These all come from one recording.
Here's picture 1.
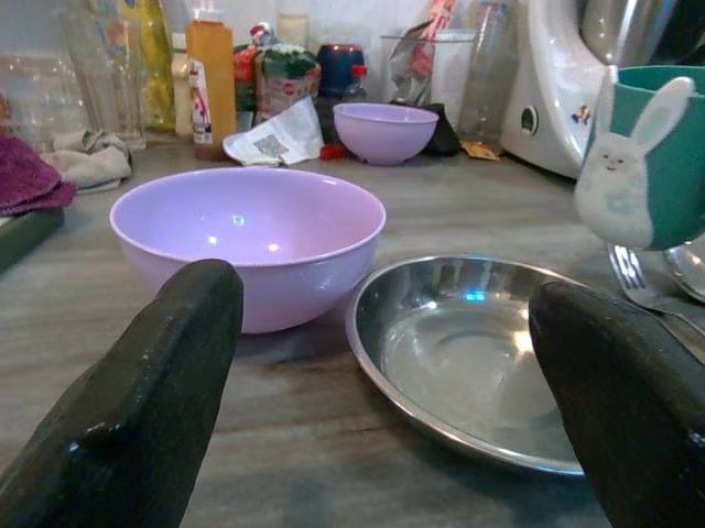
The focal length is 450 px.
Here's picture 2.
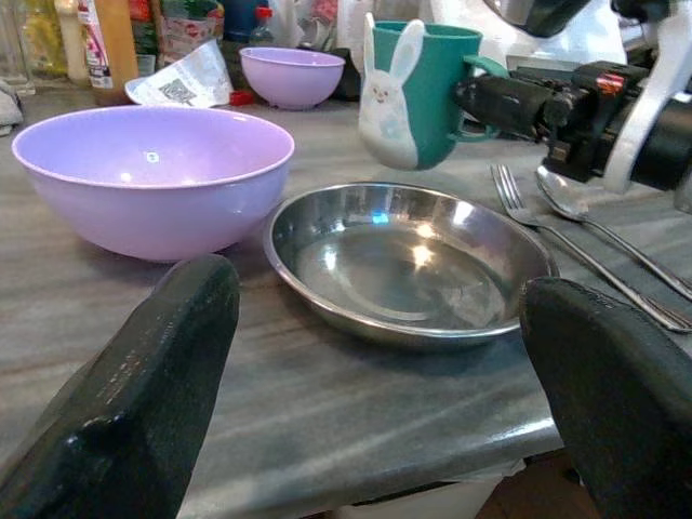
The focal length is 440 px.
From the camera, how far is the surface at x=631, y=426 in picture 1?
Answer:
Around 0.068 metres
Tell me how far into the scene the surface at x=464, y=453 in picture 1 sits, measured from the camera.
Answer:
Around 0.169 metres
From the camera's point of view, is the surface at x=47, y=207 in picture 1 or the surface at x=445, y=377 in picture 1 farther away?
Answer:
The surface at x=47, y=207 in picture 1
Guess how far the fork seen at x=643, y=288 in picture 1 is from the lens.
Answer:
Around 0.323 metres
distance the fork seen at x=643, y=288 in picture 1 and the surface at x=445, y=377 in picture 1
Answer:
Around 0.195 metres
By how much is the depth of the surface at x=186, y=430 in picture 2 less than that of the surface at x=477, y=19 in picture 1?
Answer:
0.573 metres
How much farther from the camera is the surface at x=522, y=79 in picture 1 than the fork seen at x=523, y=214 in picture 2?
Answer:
0.227 metres
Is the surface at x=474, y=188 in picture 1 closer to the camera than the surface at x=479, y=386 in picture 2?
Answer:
No
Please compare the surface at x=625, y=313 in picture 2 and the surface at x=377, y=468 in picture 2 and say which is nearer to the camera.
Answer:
The surface at x=625, y=313 in picture 2
